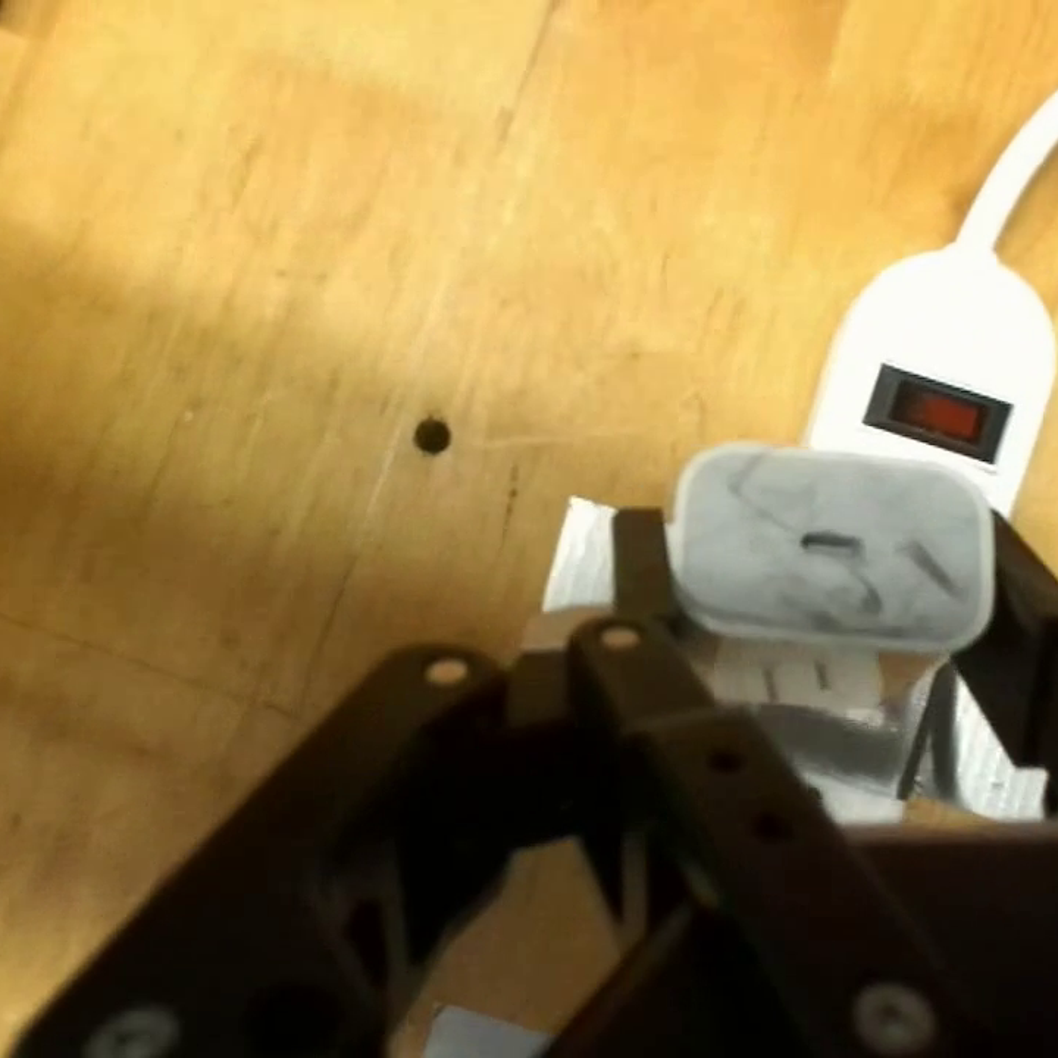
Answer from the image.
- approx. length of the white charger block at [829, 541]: 0.04 m
